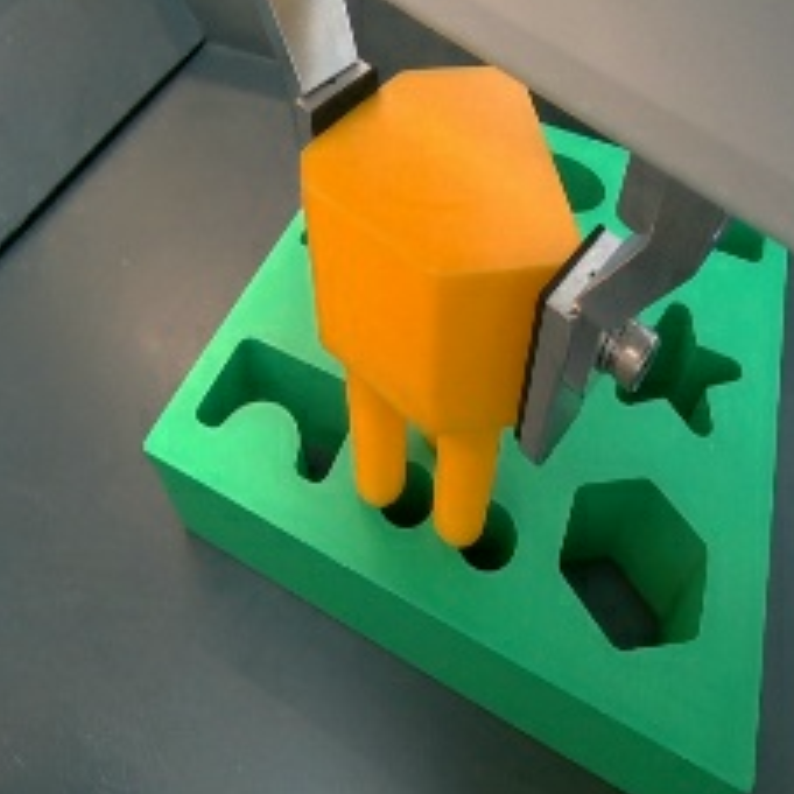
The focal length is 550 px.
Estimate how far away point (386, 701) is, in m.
0.22
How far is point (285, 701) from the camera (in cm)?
22.1
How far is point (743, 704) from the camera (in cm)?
17.0
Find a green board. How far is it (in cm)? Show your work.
Pixel: (610, 599)
Endpoints: (170, 492), (767, 526)
Apparent size = √((767 - 170)² + (526 - 492)²) = 598 px
Physical size ≈ 23.4 cm
Depth = focal length · physical size / apparent size = 550 · 23.4 / 598 = 21.5 cm
